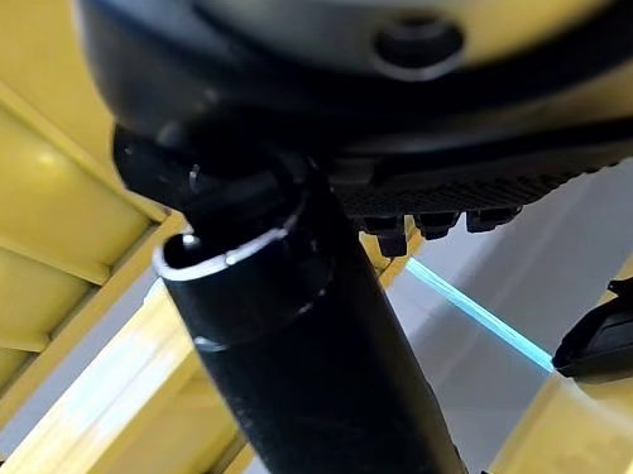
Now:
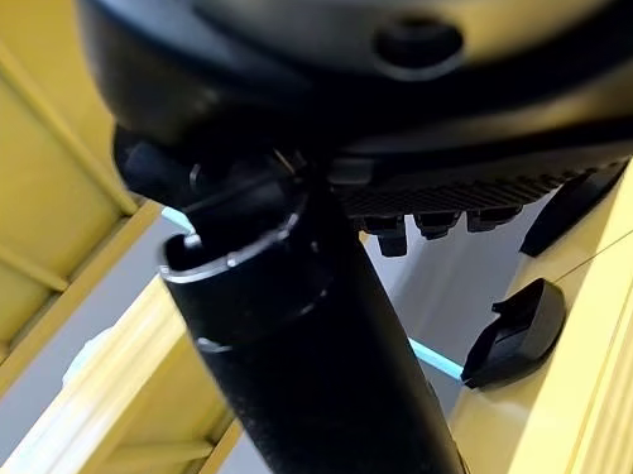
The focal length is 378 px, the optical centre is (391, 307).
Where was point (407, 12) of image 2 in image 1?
on the gripper
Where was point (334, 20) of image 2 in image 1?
on the gripper
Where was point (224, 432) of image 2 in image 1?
hidden
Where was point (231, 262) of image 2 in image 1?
on the gripper
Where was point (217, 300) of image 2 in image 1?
on the gripper
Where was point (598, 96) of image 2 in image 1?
on the gripper
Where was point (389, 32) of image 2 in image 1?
on the gripper
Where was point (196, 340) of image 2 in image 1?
on the gripper
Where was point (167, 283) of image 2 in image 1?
on the gripper
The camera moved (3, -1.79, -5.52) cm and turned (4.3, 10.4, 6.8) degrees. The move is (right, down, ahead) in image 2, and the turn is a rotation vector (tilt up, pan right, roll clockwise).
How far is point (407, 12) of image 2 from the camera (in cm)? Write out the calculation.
Match in image 1: it moves with the camera, so can't triangulate
Depth by eye ≈ 4.1 cm
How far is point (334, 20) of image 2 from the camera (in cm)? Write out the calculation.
Match in image 1: it moves with the camera, so can't triangulate
Depth by eye ≈ 4.1 cm
